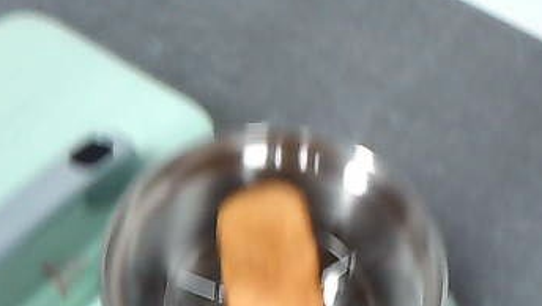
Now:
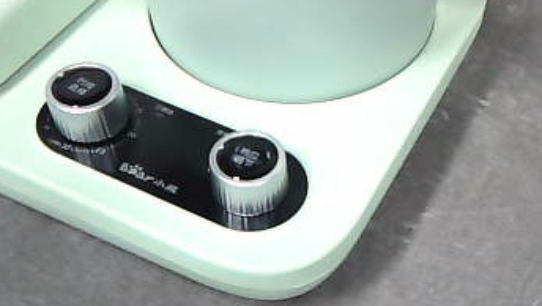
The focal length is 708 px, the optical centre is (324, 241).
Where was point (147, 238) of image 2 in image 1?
out of view
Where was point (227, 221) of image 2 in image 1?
out of view
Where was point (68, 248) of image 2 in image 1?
out of view
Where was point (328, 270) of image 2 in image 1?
out of view
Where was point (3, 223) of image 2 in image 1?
out of view
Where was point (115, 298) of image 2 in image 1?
out of view
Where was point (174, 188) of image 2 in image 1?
out of view
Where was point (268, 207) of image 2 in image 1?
out of view
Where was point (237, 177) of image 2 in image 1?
out of view
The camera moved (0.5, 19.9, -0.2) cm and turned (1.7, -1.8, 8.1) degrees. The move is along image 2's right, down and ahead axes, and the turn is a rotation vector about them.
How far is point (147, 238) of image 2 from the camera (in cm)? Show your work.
Same point in image 1: out of view, so can't triangulate
Depth by eye ~ 30.6 cm
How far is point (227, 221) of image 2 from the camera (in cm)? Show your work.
Same point in image 1: out of view, so can't triangulate
Depth by eye ~ 30.5 cm
